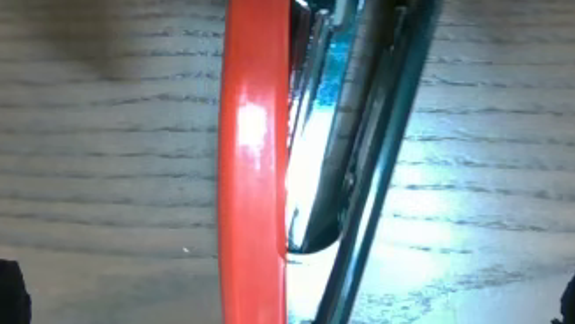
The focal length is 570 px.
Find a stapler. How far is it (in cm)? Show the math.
Position in the image: (306, 168)
Endpoints: (218, 133), (389, 183)
Span in the image = sqrt((389 - 218)^2 + (183 - 133)^2) = 178 px
Real span ≈ 3.8 cm
Distance = focal length * real span / span in the image = 570 * 3.8 / 178 = 12.2 cm
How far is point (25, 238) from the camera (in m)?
0.15
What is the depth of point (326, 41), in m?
0.11
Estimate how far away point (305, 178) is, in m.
0.12
